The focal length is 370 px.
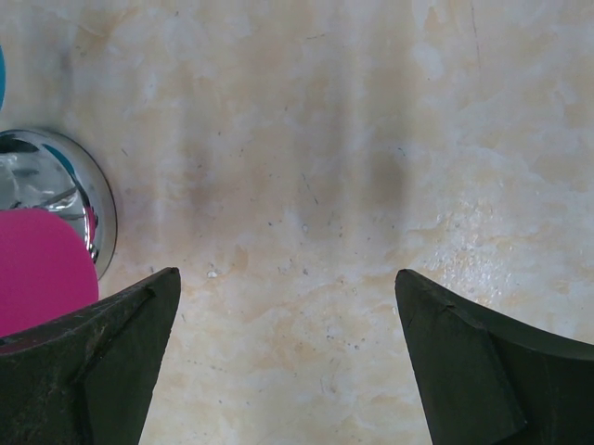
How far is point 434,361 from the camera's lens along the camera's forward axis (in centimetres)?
11.0

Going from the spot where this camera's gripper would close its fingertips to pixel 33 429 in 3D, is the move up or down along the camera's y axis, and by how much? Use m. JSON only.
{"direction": "down", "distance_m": 0.018}

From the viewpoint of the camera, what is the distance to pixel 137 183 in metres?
0.29

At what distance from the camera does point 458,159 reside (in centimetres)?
22.8

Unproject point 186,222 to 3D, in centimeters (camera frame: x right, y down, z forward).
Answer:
(-8.6, -0.3, 28.2)

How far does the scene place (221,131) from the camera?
0.866 feet

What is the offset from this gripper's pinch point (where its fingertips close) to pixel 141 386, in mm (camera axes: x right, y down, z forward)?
(-45, 30, -37)

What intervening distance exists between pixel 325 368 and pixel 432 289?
180mm

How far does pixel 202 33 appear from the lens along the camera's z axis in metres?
0.26

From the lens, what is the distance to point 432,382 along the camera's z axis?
0.11 meters

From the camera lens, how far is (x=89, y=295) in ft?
0.61

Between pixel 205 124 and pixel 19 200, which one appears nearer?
pixel 205 124

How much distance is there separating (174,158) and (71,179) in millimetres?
84

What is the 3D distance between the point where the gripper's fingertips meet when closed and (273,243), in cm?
11.9

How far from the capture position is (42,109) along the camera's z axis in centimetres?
29.9

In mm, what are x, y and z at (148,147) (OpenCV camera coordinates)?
(-115, -60, 281)

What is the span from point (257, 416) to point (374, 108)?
0.25 m

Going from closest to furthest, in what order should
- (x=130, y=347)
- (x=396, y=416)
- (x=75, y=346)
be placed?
1. (x=75, y=346)
2. (x=130, y=347)
3. (x=396, y=416)

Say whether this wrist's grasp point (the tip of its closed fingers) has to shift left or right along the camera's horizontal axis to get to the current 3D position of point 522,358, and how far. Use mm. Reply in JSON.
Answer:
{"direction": "right", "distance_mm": 47}

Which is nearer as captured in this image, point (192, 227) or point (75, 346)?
point (75, 346)

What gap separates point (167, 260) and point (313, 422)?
0.17m

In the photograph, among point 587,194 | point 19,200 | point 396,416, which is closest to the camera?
point 587,194

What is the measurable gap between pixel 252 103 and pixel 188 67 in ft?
0.18

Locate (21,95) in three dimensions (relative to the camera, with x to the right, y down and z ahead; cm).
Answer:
(-23.1, -10.9, 30.2)

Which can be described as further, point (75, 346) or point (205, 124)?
point (205, 124)

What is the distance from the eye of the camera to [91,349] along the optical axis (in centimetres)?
8.4
